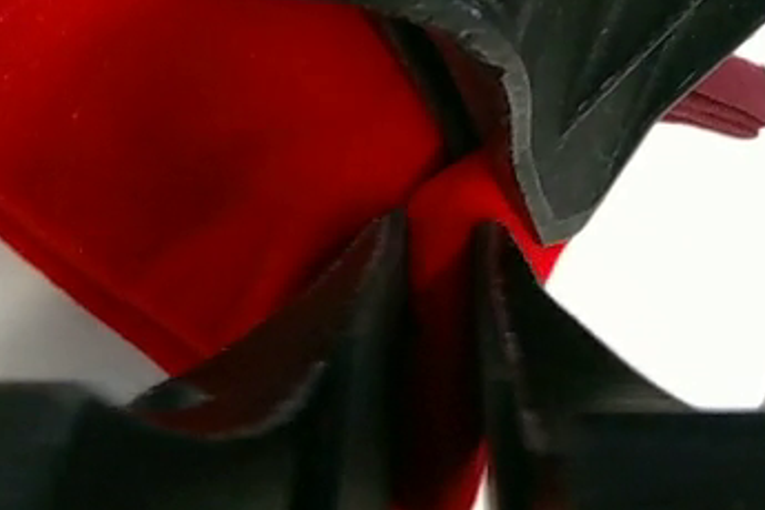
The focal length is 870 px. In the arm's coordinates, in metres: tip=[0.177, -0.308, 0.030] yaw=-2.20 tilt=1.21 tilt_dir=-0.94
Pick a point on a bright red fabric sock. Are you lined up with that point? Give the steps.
Bright red fabric sock: pixel (147, 118)
Going straight down, the gripper lands at: (441, 237)
Gap right in the picture ≈ -0.045 m
Gap up in the picture ≈ 0.016 m
Picture right, in the arm's axes = (cos(yaw), sin(yaw)) = (cos(-2.20), sin(-2.20)) = (-0.589, -0.808)
Picture up, in the arm's axes = (-sin(yaw), cos(yaw)) = (0.808, -0.589)
Move = gap right * picture right + gap up * picture up = -0.045 * (-0.589, -0.808) + 0.016 * (0.808, -0.589) = (0.039, 0.027) m
New position = tip + move = (0.177, -0.308) + (0.039, 0.027) = (0.216, -0.281) m
Length of the move = sqrt(0.039^2 + 0.027^2) = 0.047 m
Lined up (within 0.02 m)? 0.047 >= 0.02, so no
